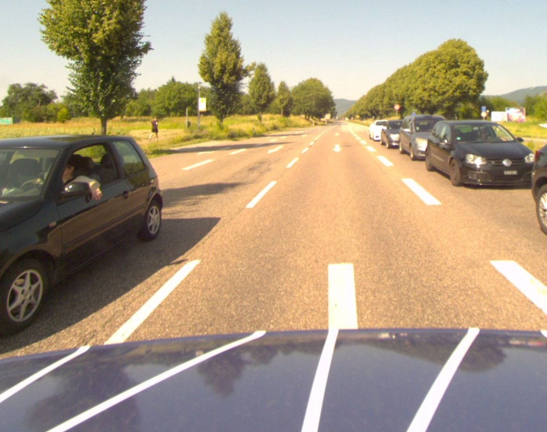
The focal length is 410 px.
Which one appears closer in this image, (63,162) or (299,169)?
(63,162)

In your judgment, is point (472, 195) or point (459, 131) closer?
point (472, 195)

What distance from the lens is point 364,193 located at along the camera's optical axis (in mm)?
8954

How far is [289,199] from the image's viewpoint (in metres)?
8.90

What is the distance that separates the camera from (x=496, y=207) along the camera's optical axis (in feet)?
23.4

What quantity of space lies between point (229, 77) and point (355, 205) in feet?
103

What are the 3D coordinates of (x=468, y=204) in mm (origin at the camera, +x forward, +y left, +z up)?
(7578, -3716, 167)

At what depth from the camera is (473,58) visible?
220ft

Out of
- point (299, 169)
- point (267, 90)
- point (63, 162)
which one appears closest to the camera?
point (63, 162)

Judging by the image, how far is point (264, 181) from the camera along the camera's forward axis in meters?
11.5

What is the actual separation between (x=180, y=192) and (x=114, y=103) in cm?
1066

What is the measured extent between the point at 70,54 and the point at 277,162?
1003cm

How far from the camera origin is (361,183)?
10.3m

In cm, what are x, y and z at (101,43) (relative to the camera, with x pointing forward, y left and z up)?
(1730, 704, 715)

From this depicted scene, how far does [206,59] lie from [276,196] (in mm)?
31115

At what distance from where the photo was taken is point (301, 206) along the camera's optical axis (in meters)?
8.11

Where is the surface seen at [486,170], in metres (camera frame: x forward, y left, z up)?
(7.98, -4.38, 0.86)

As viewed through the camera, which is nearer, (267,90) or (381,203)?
(381,203)

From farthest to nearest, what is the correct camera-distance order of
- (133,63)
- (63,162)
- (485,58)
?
(485,58)
(133,63)
(63,162)

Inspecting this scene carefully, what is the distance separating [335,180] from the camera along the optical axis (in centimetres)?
1112

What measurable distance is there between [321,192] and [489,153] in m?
3.75

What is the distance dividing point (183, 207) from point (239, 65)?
101 ft

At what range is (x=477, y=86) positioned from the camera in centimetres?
6753
